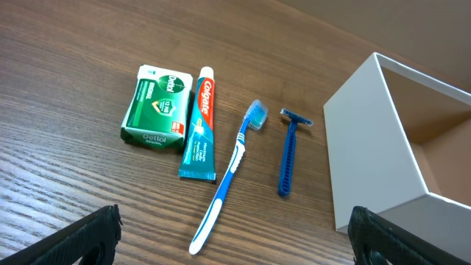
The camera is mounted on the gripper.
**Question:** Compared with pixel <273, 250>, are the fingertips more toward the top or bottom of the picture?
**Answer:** top

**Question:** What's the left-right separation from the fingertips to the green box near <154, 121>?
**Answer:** 7.4 cm left

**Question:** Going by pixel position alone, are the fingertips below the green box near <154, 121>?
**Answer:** yes

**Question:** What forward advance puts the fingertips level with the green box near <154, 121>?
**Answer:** 12.8 cm

